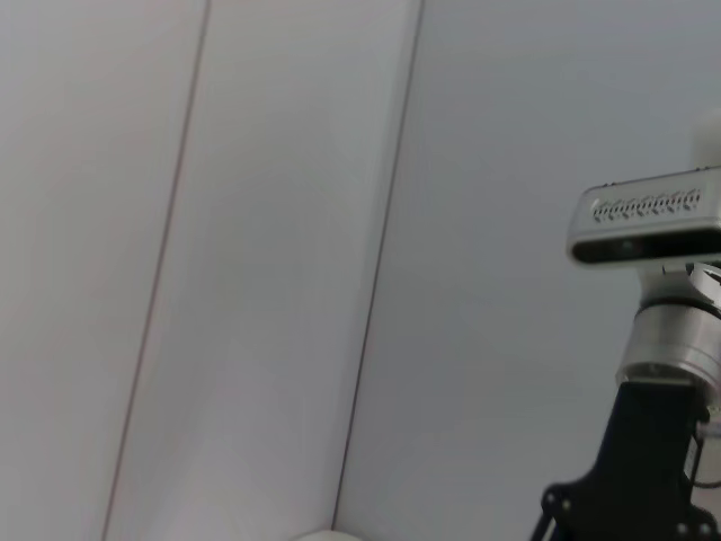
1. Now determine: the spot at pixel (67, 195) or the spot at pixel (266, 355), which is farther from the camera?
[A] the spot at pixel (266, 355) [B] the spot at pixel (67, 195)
[A]
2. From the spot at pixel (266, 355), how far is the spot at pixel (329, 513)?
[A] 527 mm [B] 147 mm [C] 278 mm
[C]
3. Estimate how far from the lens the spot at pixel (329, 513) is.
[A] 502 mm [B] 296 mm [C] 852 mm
[C]
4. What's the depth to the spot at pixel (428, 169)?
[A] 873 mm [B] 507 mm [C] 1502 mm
[A]
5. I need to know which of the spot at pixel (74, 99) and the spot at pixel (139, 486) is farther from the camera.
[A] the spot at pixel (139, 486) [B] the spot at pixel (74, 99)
[A]
